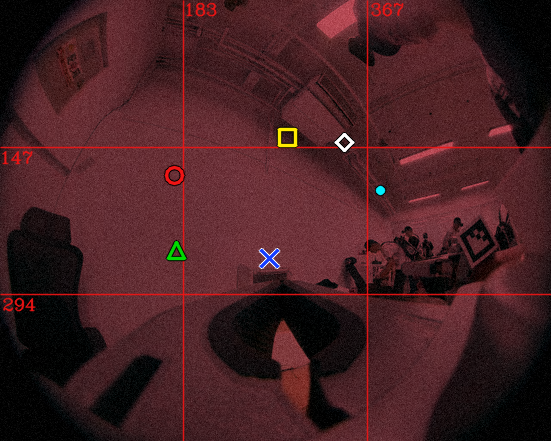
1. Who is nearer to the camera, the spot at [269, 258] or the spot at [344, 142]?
It's the spot at [269, 258].
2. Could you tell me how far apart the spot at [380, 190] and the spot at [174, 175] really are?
About 13.6 ft.
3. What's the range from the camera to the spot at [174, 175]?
The spot at [174, 175] sits about 2.8 ft away.
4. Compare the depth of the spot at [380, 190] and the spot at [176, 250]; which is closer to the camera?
It's the spot at [176, 250].
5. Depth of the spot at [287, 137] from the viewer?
5.8 ft, roughly.
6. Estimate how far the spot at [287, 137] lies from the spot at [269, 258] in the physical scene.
Roughly 5.6 ft in a straight line.
